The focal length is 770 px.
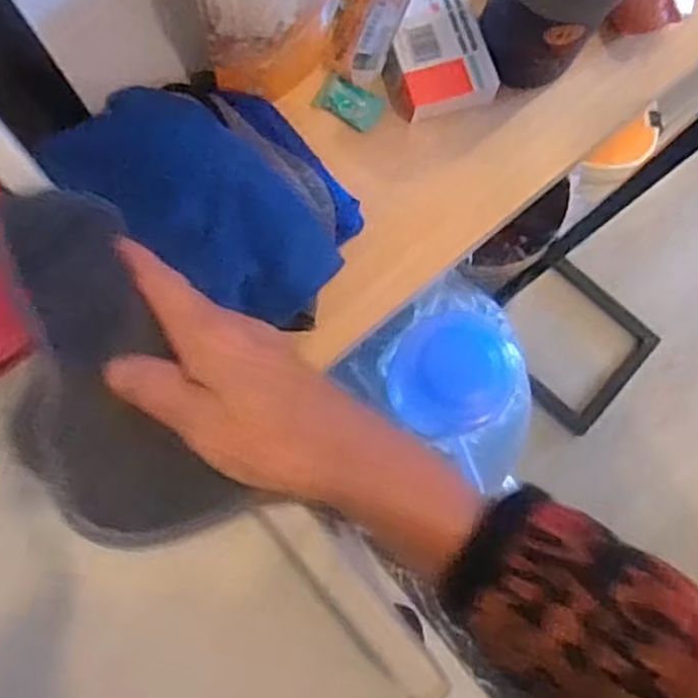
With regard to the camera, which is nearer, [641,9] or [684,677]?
[684,677]

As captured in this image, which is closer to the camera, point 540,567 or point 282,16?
point 540,567

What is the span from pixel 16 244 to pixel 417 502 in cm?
18.0

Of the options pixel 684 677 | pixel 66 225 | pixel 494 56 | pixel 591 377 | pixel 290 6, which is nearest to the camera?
pixel 684 677

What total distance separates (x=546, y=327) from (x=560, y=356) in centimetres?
4.3

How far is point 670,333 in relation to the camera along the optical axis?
1102mm

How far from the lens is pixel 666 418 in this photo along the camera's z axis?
3.601 ft

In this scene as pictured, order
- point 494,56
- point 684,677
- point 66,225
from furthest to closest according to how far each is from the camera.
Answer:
point 494,56
point 66,225
point 684,677

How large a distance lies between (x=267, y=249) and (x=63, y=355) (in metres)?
0.16

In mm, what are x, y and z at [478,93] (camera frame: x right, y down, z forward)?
(84, -165, 485)

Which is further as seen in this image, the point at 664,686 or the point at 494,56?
the point at 494,56

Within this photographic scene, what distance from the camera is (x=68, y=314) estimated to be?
0.30 m

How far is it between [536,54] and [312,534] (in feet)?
1.12

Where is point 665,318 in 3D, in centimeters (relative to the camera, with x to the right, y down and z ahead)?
(44.6, -4.5, 110.3)

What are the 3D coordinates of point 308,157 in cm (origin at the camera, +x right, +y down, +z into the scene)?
(-2.6, -12.0, 47.1)

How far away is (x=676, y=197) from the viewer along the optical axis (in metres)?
1.09

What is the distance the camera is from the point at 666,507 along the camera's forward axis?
1.09 m

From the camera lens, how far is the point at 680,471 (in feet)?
3.59

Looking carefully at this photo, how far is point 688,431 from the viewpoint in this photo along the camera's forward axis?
1098 mm

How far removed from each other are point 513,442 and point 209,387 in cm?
53.2

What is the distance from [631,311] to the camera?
3.652ft

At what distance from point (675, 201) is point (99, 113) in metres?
0.91

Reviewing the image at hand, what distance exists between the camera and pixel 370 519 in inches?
10.95
